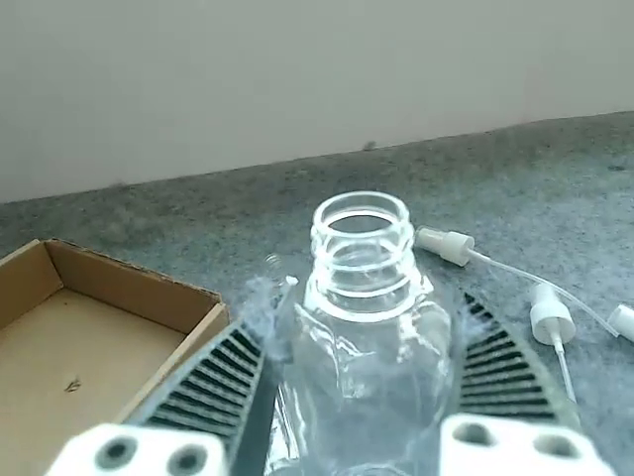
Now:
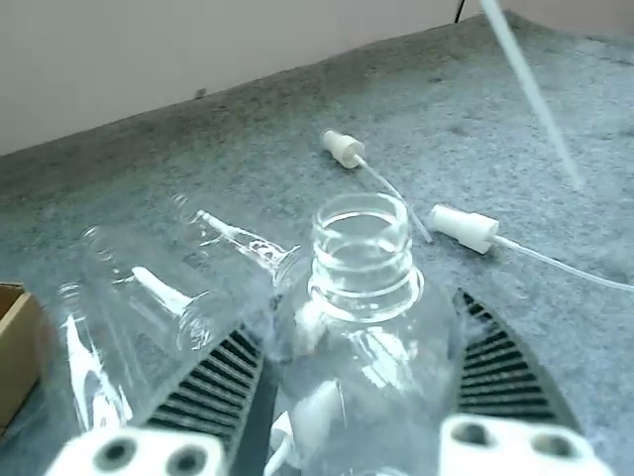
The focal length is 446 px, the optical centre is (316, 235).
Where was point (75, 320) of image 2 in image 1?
hidden
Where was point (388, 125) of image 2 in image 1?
[561, 207]
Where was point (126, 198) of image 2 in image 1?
[295, 232]
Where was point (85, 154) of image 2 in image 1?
[264, 185]
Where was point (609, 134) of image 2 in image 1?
out of view
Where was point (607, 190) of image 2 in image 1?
out of view
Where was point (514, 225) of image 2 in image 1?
out of view
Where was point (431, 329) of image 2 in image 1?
moved
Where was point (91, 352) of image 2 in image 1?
hidden
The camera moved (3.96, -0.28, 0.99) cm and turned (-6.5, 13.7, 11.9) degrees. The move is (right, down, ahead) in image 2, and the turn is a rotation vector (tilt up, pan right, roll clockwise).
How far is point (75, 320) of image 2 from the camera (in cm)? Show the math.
In image 1: hidden, so can't triangulate
Depth ~ 26.6 cm
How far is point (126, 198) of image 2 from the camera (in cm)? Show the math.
In image 1: (295, 232)
Lens distortion: small
Without the rotation = (295, 232) rotated by (6.5, -13.7, -11.9) degrees = (179, 196)
Shift in x = 179 - 126 = 53 px
Pixels from centre = 179 - 316 = -137 px
Depth = (focal length * move right - pixels from centre * move ahead) / shift = (446 * 3.96 - (-137) * 0.99) / 53 = (1766.16 - (-135.63)) / 53 = 1901.79 / 53 = 35.9 cm
